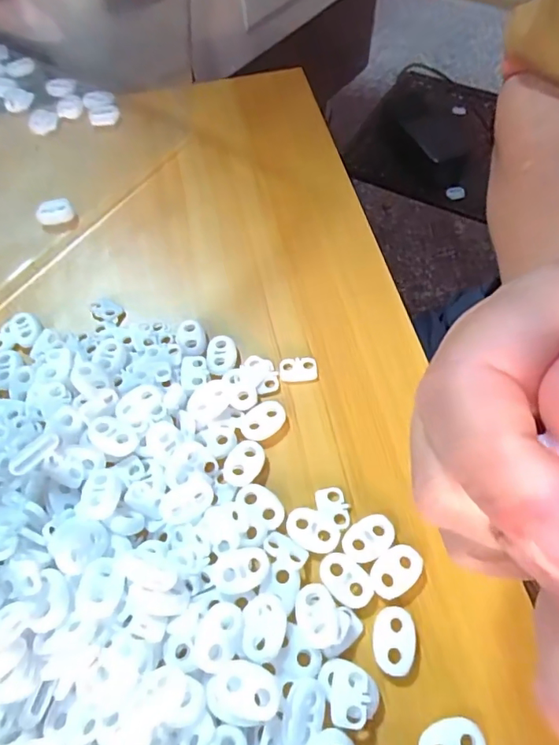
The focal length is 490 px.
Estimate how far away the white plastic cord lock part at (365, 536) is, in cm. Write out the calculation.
Endpoints: (347, 555), (388, 519)
True size ≈ 2.2 cm
Size in the image = √((388 - 347)² + (555 - 519)²) = 55 px
Distance from the camera = focal length · true size / size in the image = 490 · 2.2 / 55 = 19.6 cm
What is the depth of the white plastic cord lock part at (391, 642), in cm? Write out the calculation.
Endpoints: (395, 606), (395, 678)
True size ≈ 2.7 cm
Size in the image = 678 - 606 = 72 px
Distance from the camera = focal length · true size / size in the image = 490 · 2.7 / 72 = 18.4 cm
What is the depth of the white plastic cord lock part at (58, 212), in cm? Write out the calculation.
Endpoints: (35, 213), (75, 213)
True size ≈ 2.5 cm
Size in the image = 75 - 35 = 40 px
Distance from the camera = focal length · true size / size in the image = 490 · 2.5 / 40 = 30.6 cm
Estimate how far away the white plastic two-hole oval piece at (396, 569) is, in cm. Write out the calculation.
Endpoints: (375, 592), (417, 552)
True size ≈ 2.3 cm
Size in the image = √((417 - 375)² + (592 - 552)²) = 58 px
Distance from the camera = focal length · true size / size in the image = 490 · 2.3 / 58 = 19.4 cm
